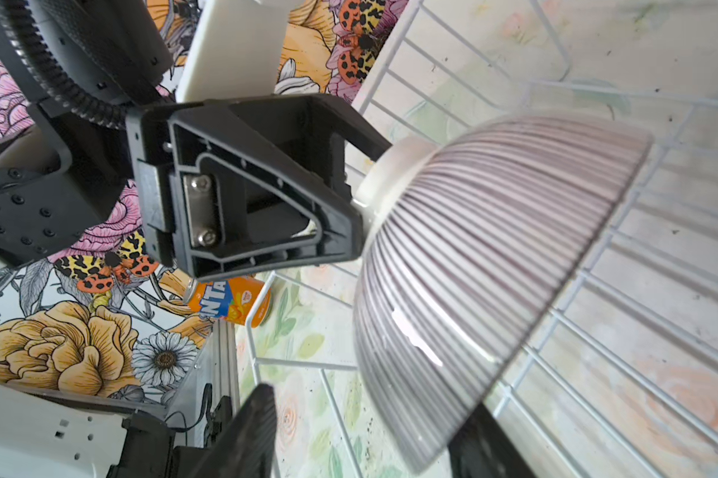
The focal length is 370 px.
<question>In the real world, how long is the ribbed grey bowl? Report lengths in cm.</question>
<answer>Measured along its longest side, the ribbed grey bowl is about 7.8 cm.</answer>
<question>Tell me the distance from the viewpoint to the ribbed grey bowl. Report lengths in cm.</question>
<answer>The picture puts the ribbed grey bowl at a depth of 7.8 cm.</answer>
